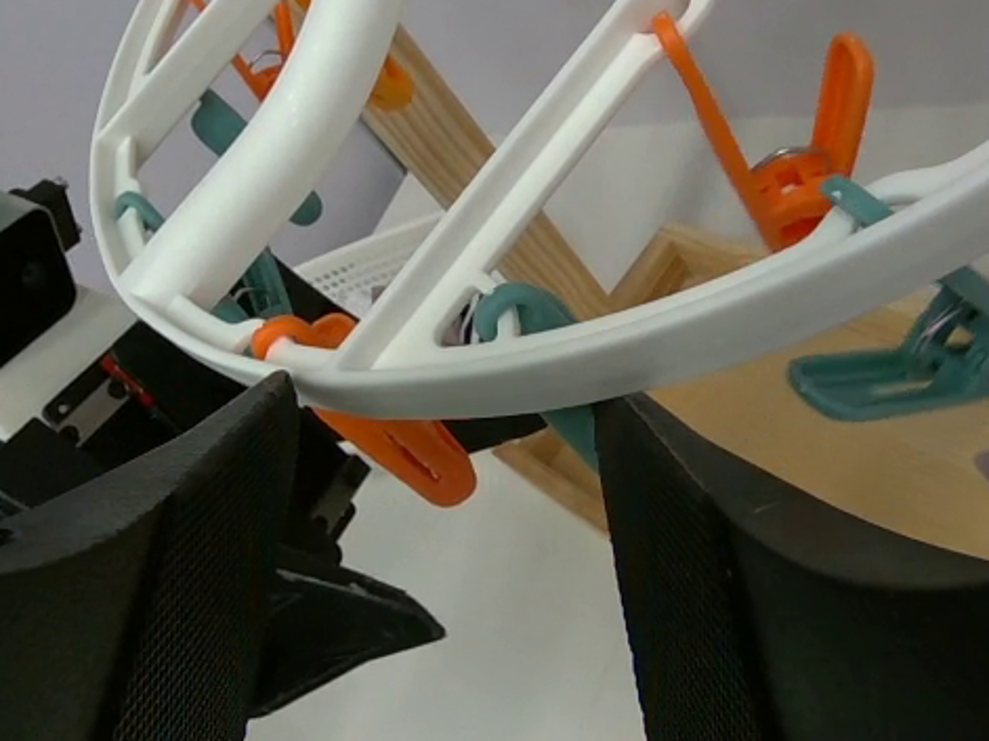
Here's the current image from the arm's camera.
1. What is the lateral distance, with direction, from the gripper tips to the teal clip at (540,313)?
right by 0.017 metres
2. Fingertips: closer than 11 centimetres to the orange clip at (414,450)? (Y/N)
Y
